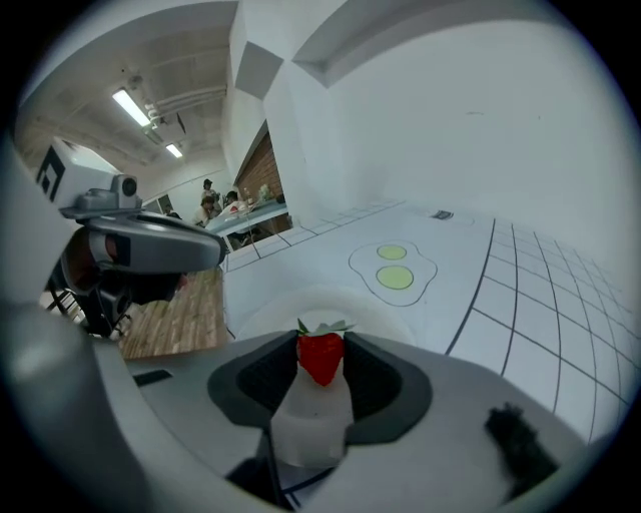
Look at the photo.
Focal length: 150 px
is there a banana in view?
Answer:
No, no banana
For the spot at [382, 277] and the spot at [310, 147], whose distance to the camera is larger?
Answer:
the spot at [310, 147]
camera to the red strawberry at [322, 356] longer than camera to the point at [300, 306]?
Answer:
nope
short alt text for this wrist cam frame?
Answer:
Gripper holding a strawberry over a white surface
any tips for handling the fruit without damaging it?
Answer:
Grip the strawberry lightly, since it's soft and bruises easily.
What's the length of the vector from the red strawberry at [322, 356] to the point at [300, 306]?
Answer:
0.069m
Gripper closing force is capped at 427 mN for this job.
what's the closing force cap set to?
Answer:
The closing force is capped at 427 mN.
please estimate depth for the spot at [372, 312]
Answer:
0.135m
